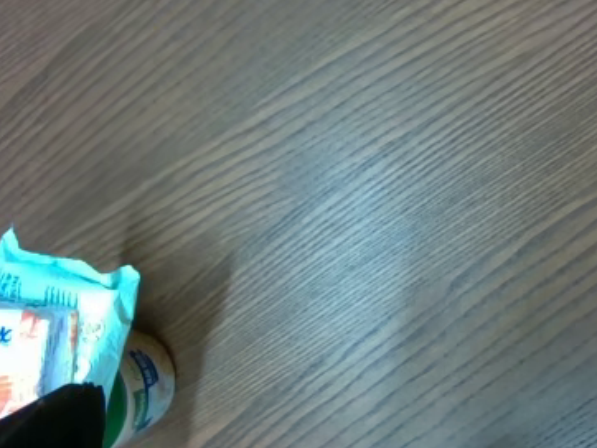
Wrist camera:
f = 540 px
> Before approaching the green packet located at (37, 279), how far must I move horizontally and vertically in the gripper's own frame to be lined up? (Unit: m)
left 0.154 metres, down 0.060 metres
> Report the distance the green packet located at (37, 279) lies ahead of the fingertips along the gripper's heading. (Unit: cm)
14.5 centimetres
